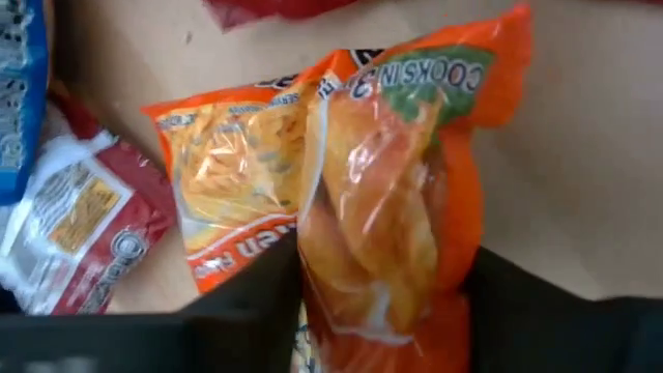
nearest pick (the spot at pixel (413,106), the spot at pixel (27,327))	The spot at pixel (27,327).
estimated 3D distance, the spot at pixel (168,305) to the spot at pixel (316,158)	15.3 cm.
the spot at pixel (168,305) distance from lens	18.2 cm.
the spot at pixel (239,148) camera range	10.2 cm.
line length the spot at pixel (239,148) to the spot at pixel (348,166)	4.4 cm.
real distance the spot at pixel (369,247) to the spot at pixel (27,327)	5.3 cm.
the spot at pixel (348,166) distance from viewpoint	7.2 cm.
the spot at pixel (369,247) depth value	7.0 cm.
